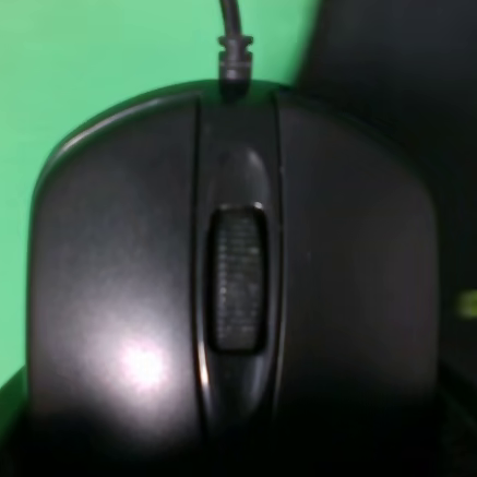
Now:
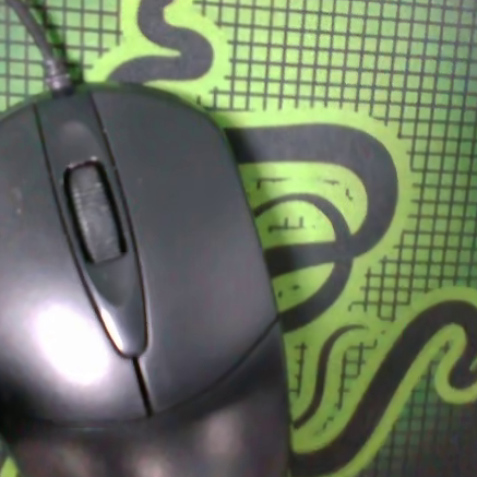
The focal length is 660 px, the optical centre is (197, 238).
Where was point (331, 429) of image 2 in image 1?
out of view
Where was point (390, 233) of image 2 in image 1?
out of view
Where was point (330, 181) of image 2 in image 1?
out of view
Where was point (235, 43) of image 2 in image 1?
out of view
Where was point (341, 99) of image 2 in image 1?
out of view
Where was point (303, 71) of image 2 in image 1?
out of view
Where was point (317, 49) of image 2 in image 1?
out of view
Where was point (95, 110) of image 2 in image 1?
moved
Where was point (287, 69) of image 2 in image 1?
out of view
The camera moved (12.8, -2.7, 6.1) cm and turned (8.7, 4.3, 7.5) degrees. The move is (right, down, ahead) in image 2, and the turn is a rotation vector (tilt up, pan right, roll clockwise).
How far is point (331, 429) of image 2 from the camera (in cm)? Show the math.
Match in image 1: out of view, so can't triangulate
Depth by eye ≈ 16.2 cm
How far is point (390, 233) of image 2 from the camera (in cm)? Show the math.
Match in image 1: out of view, so can't triangulate
Depth by eye ≈ 15.4 cm
